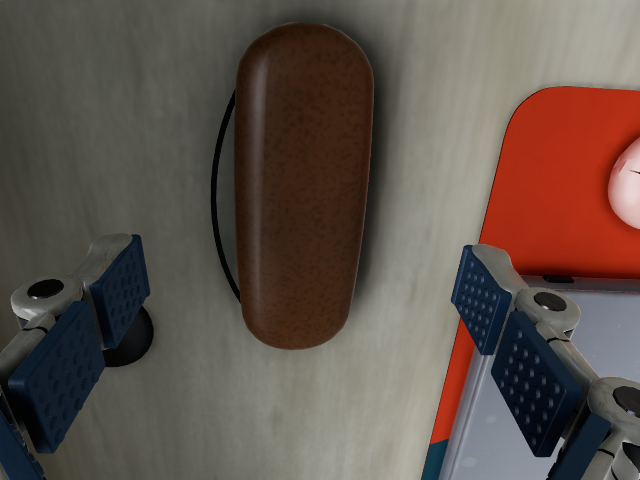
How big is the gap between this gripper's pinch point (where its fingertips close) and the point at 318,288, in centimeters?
6.7

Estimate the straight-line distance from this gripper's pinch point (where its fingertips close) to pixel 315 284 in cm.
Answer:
6.5

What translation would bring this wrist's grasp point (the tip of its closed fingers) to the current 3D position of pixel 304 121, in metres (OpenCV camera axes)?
(-0.001, -0.057, 0.030)

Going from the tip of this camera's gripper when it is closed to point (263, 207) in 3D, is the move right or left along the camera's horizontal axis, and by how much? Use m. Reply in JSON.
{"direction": "left", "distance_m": 0.019}

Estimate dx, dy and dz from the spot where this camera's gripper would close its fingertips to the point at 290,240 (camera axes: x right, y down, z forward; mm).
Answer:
(-8, -10, 51)

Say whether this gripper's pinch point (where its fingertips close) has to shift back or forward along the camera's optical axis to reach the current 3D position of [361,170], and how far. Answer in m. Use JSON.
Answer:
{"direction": "forward", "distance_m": 0.047}

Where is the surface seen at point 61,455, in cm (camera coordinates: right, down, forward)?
(-18.3, 15.2, 30.3)

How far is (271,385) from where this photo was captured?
281mm

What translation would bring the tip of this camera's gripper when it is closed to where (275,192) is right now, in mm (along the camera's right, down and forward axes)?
(-14, -30, 41)

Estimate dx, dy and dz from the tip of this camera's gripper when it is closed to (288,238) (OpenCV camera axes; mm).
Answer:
(-9, -11, 51)

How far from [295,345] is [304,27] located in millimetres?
148

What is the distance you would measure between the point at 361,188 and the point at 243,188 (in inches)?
2.04

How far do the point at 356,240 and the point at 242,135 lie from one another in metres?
0.071

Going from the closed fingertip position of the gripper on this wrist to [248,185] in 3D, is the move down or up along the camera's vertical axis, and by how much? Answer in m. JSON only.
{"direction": "up", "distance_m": 0.033}

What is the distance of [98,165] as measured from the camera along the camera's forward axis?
0.215 meters

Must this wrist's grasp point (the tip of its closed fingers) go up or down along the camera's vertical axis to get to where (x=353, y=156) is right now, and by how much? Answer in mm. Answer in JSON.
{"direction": "up", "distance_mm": 46}

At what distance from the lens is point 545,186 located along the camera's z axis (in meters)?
0.225

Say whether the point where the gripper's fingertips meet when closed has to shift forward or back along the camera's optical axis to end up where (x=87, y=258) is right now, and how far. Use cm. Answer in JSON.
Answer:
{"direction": "back", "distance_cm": 1.9}

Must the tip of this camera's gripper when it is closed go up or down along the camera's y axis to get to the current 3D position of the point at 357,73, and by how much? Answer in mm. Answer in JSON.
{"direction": "up", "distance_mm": 76}

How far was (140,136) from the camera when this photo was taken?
0.209 metres
